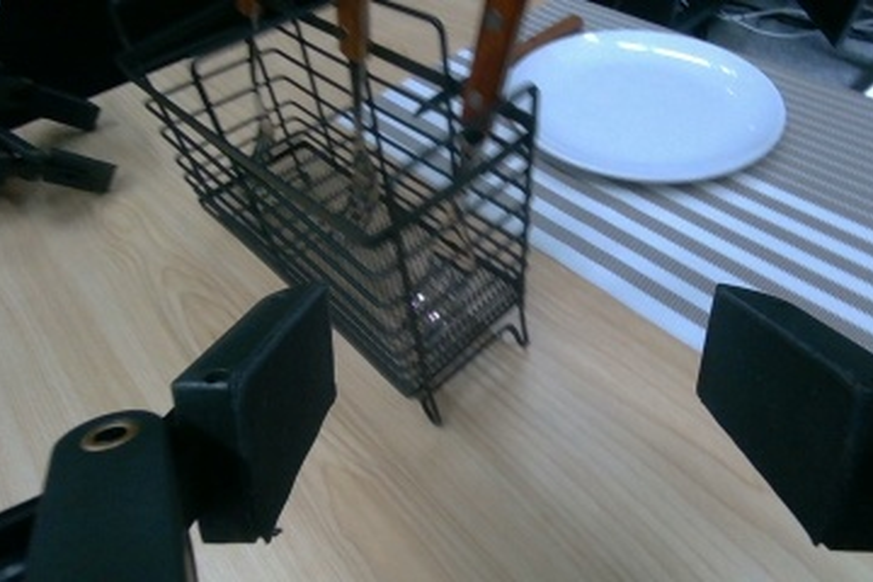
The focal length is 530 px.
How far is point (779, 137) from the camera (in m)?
0.383
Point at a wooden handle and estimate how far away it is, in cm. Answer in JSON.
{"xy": [357, 30], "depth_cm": 21.0}
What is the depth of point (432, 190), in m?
0.360
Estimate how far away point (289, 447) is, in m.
0.078
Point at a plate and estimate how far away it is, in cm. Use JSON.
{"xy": [663, 112], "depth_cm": 40.2}
